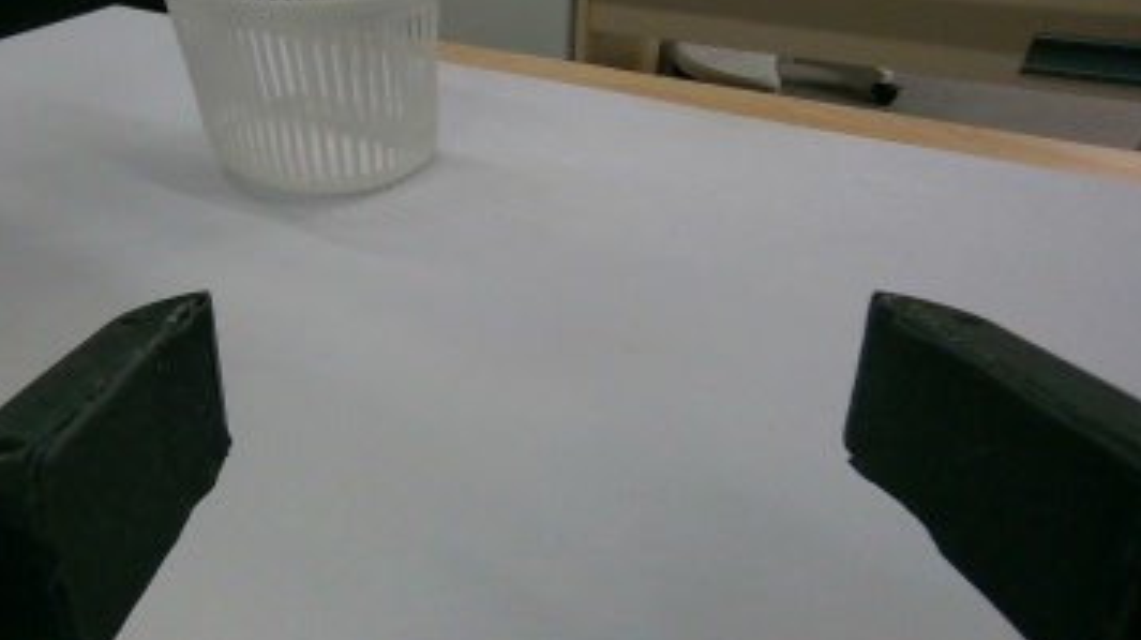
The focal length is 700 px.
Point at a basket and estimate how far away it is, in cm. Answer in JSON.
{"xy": [303, 36], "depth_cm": 29.3}
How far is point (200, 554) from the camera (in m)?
0.187
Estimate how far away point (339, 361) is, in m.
0.249
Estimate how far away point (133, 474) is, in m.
0.071
